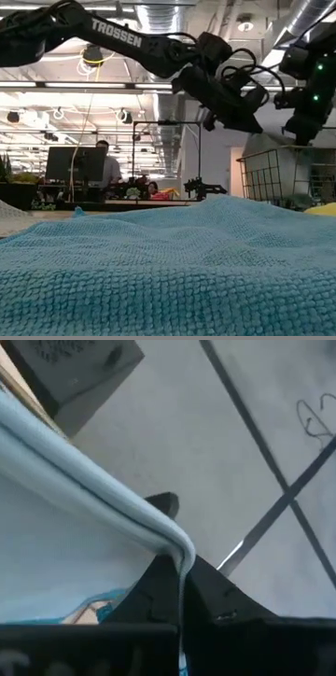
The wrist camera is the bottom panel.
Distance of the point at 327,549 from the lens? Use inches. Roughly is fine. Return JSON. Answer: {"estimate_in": 78}
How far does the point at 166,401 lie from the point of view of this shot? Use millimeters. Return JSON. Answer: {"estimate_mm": 1405}
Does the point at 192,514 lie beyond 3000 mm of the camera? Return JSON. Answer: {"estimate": false}
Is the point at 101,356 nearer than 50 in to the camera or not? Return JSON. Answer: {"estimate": true}
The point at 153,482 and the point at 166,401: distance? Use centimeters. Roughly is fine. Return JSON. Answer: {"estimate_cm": 40}
